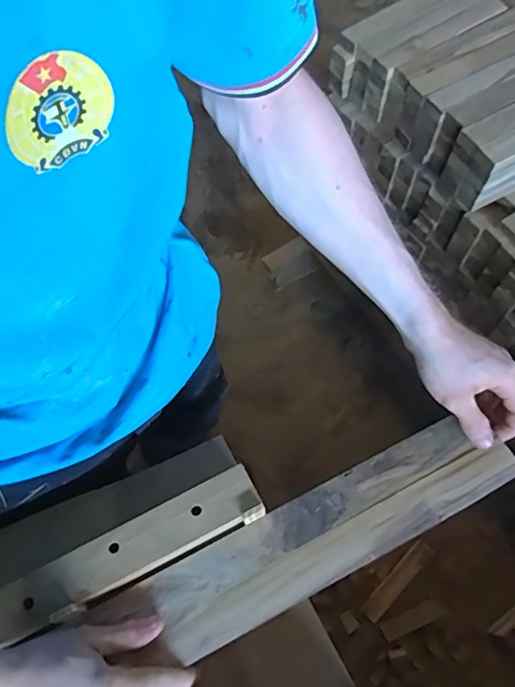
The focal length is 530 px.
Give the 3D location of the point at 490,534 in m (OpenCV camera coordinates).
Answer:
(0.528, 0.439, 1.223)

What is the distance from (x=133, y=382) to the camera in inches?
17.78

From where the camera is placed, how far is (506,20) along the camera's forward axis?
0.935 m

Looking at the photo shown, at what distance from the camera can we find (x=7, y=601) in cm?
41.8

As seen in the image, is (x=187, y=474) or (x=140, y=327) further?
(x=187, y=474)

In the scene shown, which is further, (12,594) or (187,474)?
(187,474)

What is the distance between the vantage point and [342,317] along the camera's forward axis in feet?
5.042

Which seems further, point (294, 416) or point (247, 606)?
point (294, 416)

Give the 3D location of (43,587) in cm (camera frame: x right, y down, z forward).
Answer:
(-17.8, 20.4, 42.2)

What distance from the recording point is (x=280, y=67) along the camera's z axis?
1.090 feet

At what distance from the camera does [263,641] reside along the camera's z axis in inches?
17.48

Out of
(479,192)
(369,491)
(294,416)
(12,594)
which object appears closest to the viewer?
(12,594)

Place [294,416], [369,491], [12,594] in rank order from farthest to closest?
[294,416], [369,491], [12,594]

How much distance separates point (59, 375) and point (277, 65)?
0.254 meters

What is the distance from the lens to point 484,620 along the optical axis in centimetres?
116.5

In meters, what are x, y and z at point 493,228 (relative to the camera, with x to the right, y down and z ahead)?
(0.379, -0.182, 0.894)

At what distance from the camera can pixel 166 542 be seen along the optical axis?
443mm

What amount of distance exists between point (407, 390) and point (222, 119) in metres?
1.085

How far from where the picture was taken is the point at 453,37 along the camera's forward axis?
92.9 centimetres

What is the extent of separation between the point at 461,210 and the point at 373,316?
50.5cm

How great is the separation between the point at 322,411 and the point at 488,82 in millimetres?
797

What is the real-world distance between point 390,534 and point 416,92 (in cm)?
69.6

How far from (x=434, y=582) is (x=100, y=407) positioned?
3.477ft
